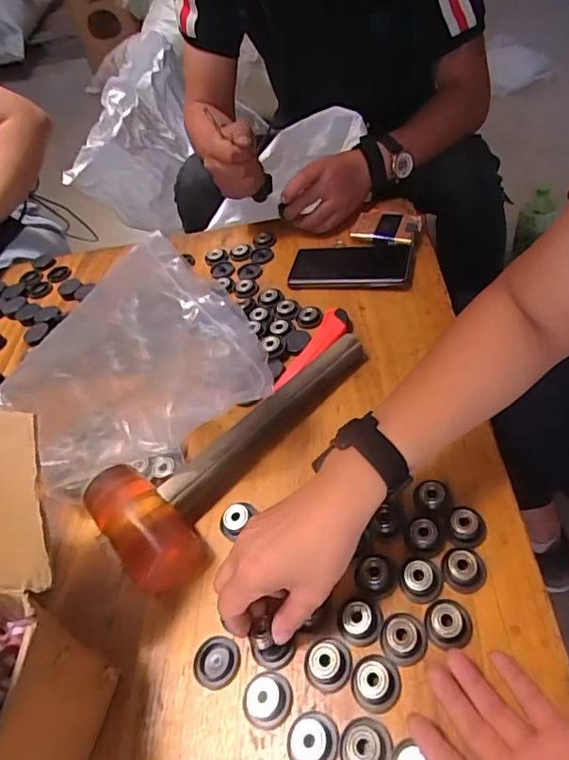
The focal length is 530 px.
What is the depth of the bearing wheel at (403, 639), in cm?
38.3
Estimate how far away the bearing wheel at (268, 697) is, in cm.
36.6
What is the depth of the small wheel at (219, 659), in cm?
39.2
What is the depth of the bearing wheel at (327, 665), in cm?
37.3
